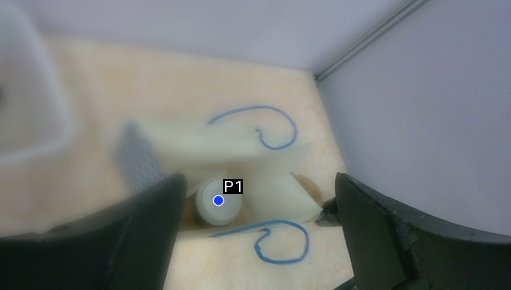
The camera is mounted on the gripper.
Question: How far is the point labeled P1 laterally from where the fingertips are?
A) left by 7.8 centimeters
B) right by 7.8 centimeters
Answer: A

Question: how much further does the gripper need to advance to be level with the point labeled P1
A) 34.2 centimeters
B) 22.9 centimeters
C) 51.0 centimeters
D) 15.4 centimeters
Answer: D

